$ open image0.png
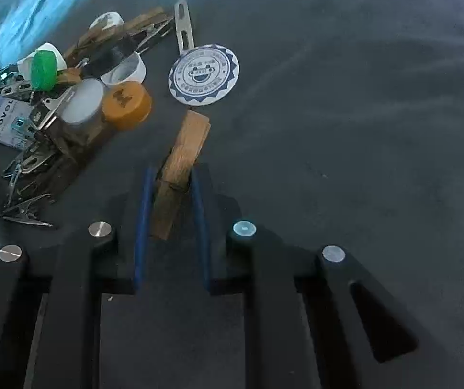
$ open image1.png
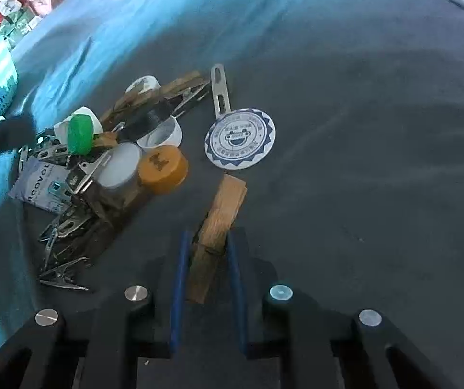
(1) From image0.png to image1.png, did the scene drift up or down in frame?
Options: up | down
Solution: down
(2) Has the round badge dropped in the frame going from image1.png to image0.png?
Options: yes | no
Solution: no
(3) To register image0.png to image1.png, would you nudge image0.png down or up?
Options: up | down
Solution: down
